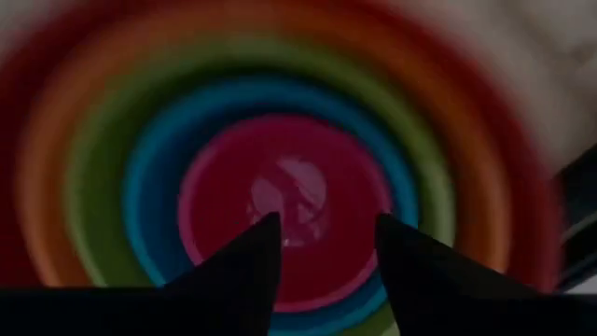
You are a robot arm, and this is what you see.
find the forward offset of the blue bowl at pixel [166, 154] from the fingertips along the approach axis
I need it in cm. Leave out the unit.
6.2

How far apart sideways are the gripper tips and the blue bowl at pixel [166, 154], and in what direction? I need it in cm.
8.4 left

